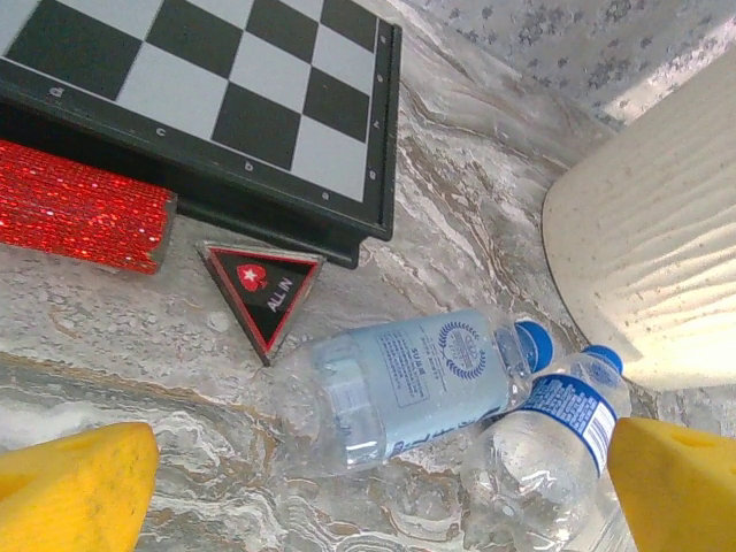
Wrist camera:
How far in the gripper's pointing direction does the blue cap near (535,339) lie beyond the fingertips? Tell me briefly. Something like 155mm.
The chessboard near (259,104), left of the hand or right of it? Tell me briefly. Looks like left.
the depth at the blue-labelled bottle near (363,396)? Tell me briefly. Roughly 178mm from the viewpoint.
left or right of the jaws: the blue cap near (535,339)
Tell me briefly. Right, judging by the image.
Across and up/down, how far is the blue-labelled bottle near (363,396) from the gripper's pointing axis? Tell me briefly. Move the gripper 6mm to the left and 47mm down.
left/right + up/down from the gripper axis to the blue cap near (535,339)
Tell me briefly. It's 92mm to the right and 76mm down.
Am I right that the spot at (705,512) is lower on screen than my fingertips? Yes.
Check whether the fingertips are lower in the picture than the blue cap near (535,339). Yes.
